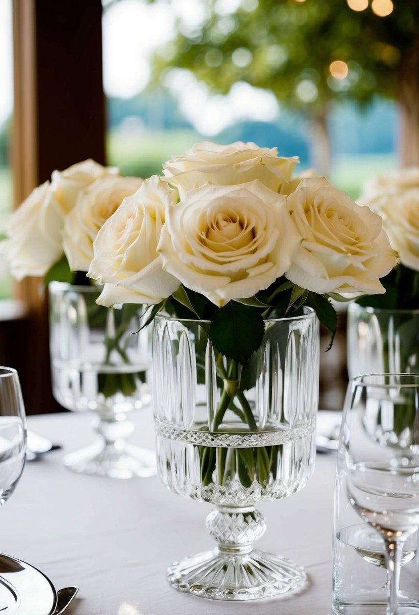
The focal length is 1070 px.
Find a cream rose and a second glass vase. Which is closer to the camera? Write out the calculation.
Cream rose: pixel (228, 240), depth ≈ 66.0 cm
Second glass vase: pixel (100, 376), depth ≈ 98.2 cm
Depths: 66.0 < 98.2
Answer: cream rose
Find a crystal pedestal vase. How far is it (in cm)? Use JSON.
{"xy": [236, 445], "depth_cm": 70.6}
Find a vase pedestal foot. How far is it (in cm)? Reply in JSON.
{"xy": [236, 575], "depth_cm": 73.1}
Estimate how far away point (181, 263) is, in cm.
65.2
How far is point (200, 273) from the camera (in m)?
0.653
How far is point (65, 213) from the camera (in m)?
0.957
